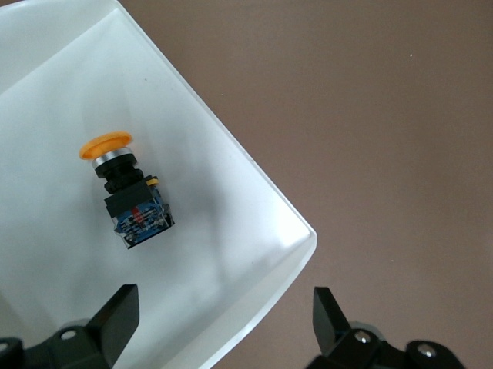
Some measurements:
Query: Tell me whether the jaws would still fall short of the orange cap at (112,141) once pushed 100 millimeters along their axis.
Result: no
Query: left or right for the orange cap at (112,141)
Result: Left!
